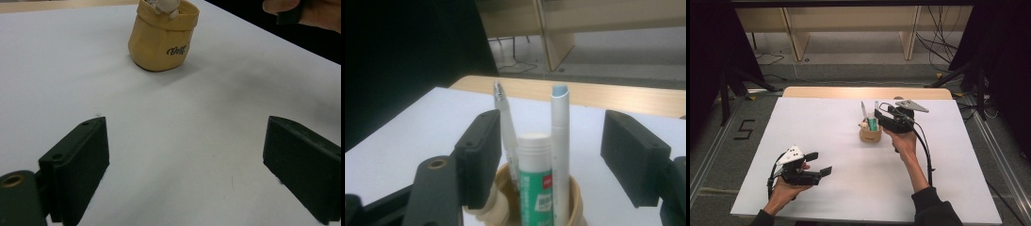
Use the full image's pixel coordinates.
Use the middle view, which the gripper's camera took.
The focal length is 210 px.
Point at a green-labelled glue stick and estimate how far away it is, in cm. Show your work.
Location: (535, 178)
Edge pixels: (520, 180), (552, 179)
Apparent size = √((552 − 520)² + (180 − 179)²) = 32 px
Actual size ≈ 2.3 cm
Distance = focal length × actual size ÷ apparent size = 210 × 2.3 ÷ 32 = 15.1 cm
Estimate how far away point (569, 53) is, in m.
2.117
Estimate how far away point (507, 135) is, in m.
0.167
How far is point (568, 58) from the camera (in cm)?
203.2
